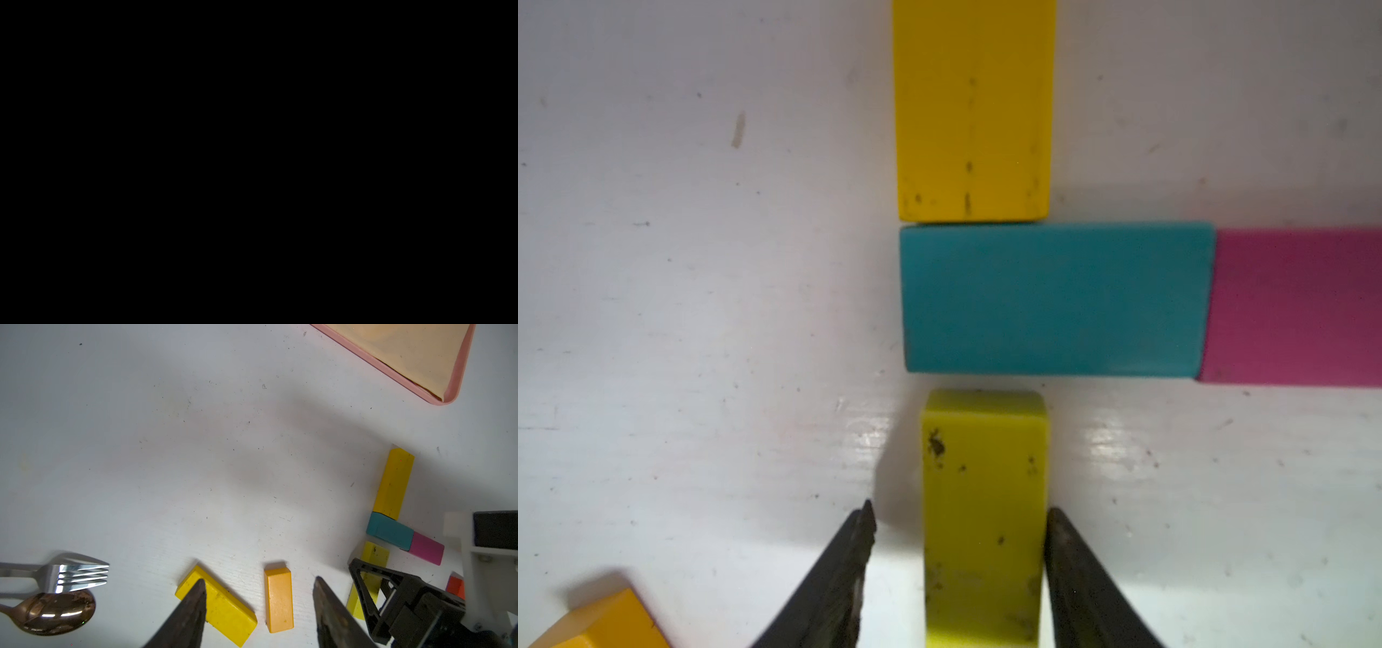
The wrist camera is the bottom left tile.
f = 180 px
<question>Compute the x-y correction (tool frame, no approach) needed to point the gripper at the flat yellow block located at x=218, y=607. Answer in cm.</question>
<answer>left by 4.1; down by 10.6</answer>
<question>From the tips of the fingers, how far forward along the approach axis is the flat yellow block located at x=218, y=607 (cm)? Leave out the unit.</question>
<answer>5.2</answer>
<question>How far sideways must you move the gripper to be aligned with the amber block located at x=278, y=599 (cm)?</question>
<answer>right by 2.4</answer>
<question>Tell me how far the end effector's fingertips are from the brown spoon located at x=56, y=612. Answer in cm. Leave out the unit.</question>
<answer>21.0</answer>
<question>To center the gripper's aim on the amber block located at x=278, y=599, which vertical direction in the camera picture?</question>
<answer>down</answer>
<question>How far left/right must the TCP travel to sit in line with the fork located at x=78, y=573 (cm)?</question>
<answer>left by 17.2</answer>
